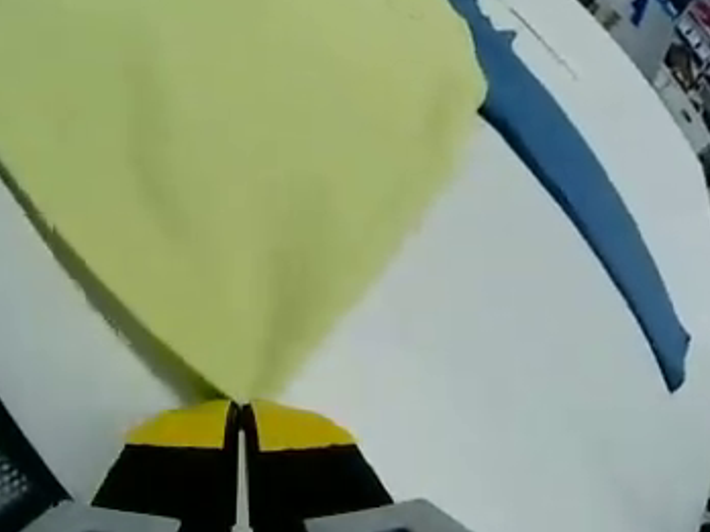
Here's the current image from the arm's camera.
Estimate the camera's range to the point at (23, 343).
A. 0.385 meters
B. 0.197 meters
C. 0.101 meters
C.
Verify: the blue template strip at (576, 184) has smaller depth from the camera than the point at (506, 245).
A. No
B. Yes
A.
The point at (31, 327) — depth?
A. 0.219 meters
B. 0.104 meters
B.
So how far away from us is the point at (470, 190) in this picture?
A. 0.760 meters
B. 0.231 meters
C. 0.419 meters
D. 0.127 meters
B.
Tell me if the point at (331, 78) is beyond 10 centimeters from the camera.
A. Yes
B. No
A.
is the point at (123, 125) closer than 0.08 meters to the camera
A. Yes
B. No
B.
